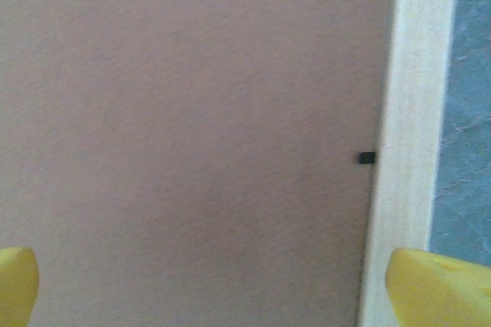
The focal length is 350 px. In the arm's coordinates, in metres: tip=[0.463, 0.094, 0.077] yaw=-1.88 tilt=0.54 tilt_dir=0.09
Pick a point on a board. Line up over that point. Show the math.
Board: pixel (173, 121)
Where the gripper would land: (242, 221)
Error right in the picture ≈ -0.031 m
Error up in the picture ≈ 0.044 m
Picture right, in the arm's axes = (cos(yaw), sin(yaw)) = (cos(-1.88), sin(-1.88)) = (-0.304, -0.953)
Picture up, in the arm's axes = (-sin(yaw), cos(yaw)) = (0.953, -0.304)
Move = error right × picture right + error up × picture up = -0.031 × (-0.304, -0.953) + 0.044 × (0.953, -0.304) = (0.051, 0.016) m
Goal = tip + move = (0.463, 0.094) + (0.051, 0.016) = (0.514, 0.110) m
Length of the move = √(0.051² + 0.016²) = 0.053 m
Lined up before the move (within 0.02 m)? 0.053 ≥ 0.02, so no
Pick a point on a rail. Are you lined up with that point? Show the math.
Rail: pixel (411, 148)
Where the gripper would land: (242, 221)
Error right in the picture ≈ 0.066 m
Error up in the picture ≈ 0.032 m
Picture right, in the arm's axes = (cos(yaw), sin(yaw)) = (cos(-1.88), sin(-1.88)) = (-0.304, -0.953)
Picture up, in the arm's axes = (-sin(yaw), cos(yaw)) = (0.953, -0.304)
Move = error right × picture right + error up × picture up = 0.066 × (-0.304, -0.953) + 0.032 × (0.953, -0.304) = (0.010, -0.073) m
Goal = tip + move = (0.463, 0.094) + (0.010, -0.073) = (0.473, 0.021) m
Length of the move = √(0.010² + (-0.073)²) = 0.074 m
Lined up (within 0.02 m)? 0.074 ≥ 0.02, so no
